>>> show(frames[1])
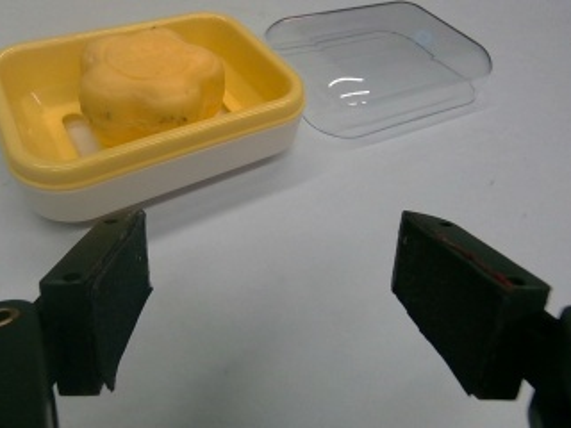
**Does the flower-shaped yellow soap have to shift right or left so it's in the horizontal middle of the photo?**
right

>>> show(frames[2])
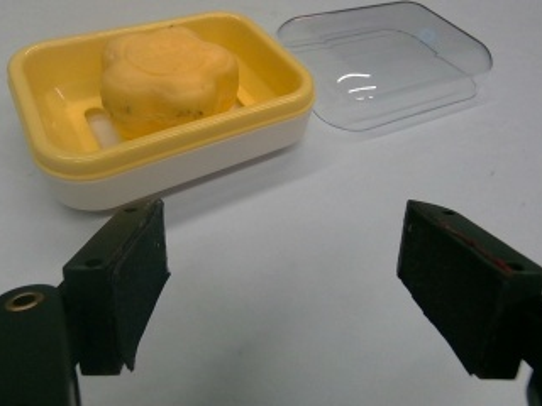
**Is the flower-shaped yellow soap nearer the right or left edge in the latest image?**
left

